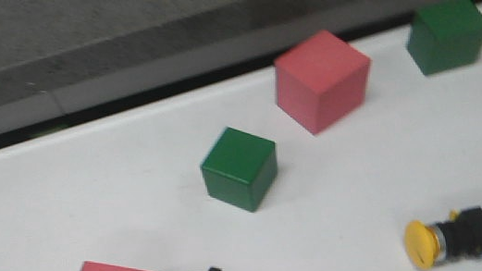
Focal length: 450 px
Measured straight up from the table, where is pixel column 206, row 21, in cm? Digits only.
8.1

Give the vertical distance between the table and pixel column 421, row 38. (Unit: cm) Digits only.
2.7

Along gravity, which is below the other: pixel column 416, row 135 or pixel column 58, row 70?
pixel column 416, row 135

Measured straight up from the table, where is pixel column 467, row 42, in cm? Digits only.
3.0

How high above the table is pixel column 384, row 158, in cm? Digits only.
0.0

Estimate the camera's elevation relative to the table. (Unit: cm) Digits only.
35.3

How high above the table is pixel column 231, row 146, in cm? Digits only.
4.8

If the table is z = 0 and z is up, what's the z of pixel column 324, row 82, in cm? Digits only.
5.8

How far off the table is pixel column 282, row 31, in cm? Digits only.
3.7

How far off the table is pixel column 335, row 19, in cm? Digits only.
2.9

